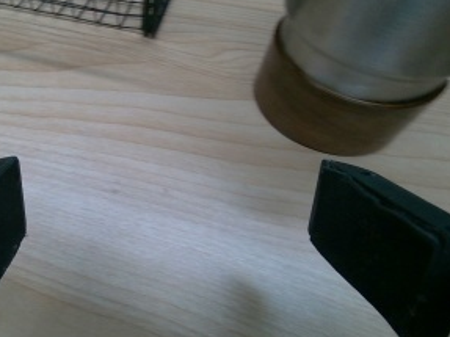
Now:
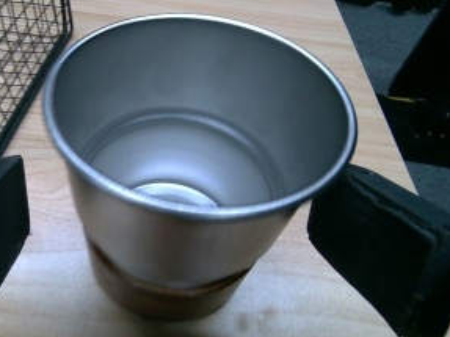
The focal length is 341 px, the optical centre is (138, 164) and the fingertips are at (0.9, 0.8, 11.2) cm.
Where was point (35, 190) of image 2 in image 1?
[195, 54]
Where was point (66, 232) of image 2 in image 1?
[233, 87]
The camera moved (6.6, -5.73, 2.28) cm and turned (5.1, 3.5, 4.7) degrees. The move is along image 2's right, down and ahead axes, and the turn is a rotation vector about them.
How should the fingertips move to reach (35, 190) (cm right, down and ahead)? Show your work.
In image 1: (195, 54)
Lens distortion: small
Without the rotation = (195, 54) rotated by (-5.1, -3.5, -4.7) degrees = (165, 84)
Parallax in x = 165 − 35 = 130 px
Pixels from centre = 165 − 138 = 27 px
Depth = (focal length × move right − pixels from centre × move ahead) ÷ parallax = (341 × 6.6 − 27 × 2.28) ÷ 130 = (2250.6 − 61.56) ÷ 130 = 2189.04 ÷ 130 = 16.8 cm
Right of the camera = (x − centre x) × depth ÷ focal length = (35 − 138) × 16.8 ÷ 341 = -5.1 cm
Down from the camera = (y − centre y) × depth ÷ focal length = (190 − 164) × 16.8 ÷ 341 = 1.3 cm
Offset = (right, down, depth) − fingertips = (-5.1, 1.3, 16.8) − (0.9, 0.8, 11.2) = (-6.0, 0.5, 5.6) cm
Would the fingertips close on that exact spot? no
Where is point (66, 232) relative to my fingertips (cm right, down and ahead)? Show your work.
In image 1: (233, 87)
Lens distortion: small
Without the rotation = (233, 87) rotated by (-5.1, -3.5, -4.7) degrees = (204, 113)
Parallax in x = 204 − 66 = 138 px
Pixels from centre = 204 − 138 = 66 px
Depth = (focal length × move right − pixels from centre × move ahead) ÷ parallax = (341 × 6.6 − 66 × 2.28) ÷ 138 = (2250.6 − 150.48) ÷ 138 = 2100.12 ÷ 138 = 15.2 cm
Right of the camera = (x − centre x) × depth ÷ focal length = (66 − 138) × 15.2 ÷ 341 = -3.2 cm
Down from the camera = (y − centre y) × depth ÷ focal length = (232 − 164) × 15.2 ÷ 341 = 3.0 cm
Offset = (right, down, depth) − fingertips = (-3.2, 3.0, 15.2) − (0.9, 0.8, 11.2) = (-4.1, 2.2, 4.0) cm
Would the fingertips close on that exact spot? no
